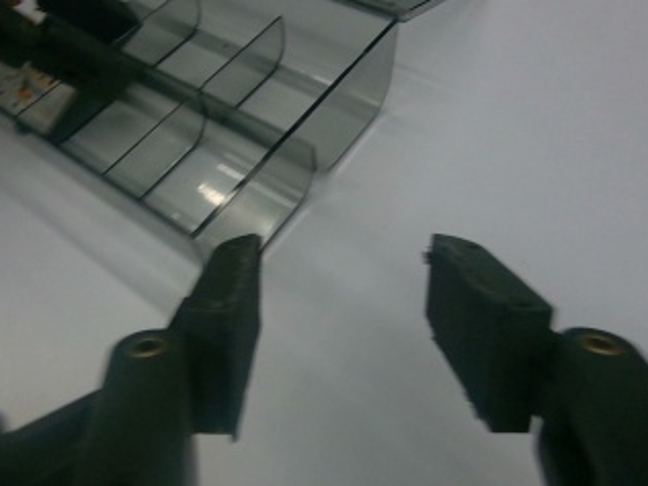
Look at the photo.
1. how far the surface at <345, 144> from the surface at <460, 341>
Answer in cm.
13 cm.
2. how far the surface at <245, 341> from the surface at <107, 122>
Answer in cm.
18 cm.
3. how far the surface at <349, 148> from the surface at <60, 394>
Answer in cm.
15 cm.
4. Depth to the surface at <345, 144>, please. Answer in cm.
20 cm.
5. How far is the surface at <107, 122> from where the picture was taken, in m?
0.21 m.
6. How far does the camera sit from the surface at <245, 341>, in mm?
79 mm.
